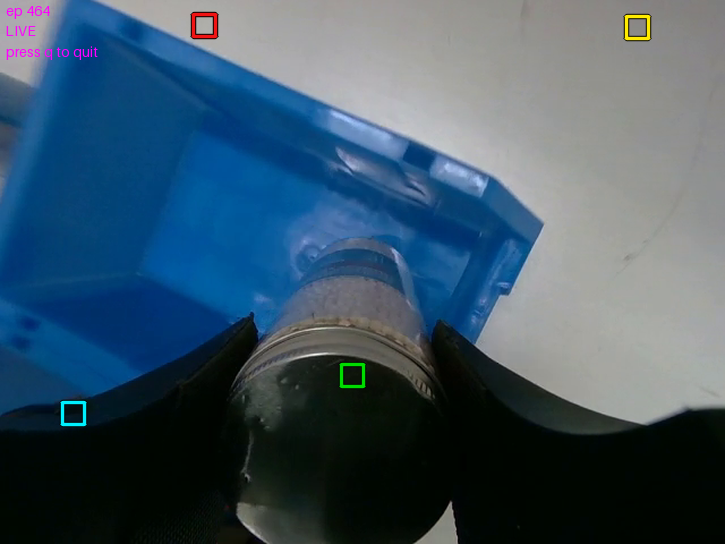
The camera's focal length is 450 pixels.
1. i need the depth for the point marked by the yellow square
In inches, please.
It's 10.3 in away.
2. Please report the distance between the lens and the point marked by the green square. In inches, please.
Looks like 3.5 in.
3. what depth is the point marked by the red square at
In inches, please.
Depth: 11.7 in.
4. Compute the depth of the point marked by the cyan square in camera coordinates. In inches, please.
The point marked by the cyan square sits about 2.8 in away.
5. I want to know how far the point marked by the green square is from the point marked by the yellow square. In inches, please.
They're about 11.6 in apart.
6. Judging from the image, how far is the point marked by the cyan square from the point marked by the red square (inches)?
11.9 in or so.
